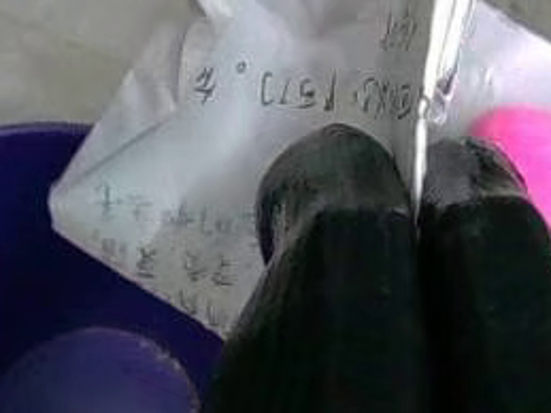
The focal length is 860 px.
For the point at (456, 141) versus the crumpled white paper wrapper seen at (324, 84), closer to the camera is the point at (456, 141).
The distance between the lens and the point at (167, 79) is 13 centimetres.
Taking depth into account, the point at (90, 54) and the crumpled white paper wrapper seen at (324, 84) are 69 centimetres apart.
Along the camera's viewing axis, the point at (247, 314) is 7 centimetres out.
